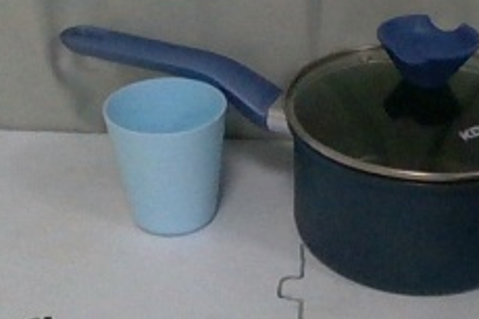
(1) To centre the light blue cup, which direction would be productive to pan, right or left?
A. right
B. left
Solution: B.
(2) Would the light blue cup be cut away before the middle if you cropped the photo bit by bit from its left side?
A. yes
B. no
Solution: A.
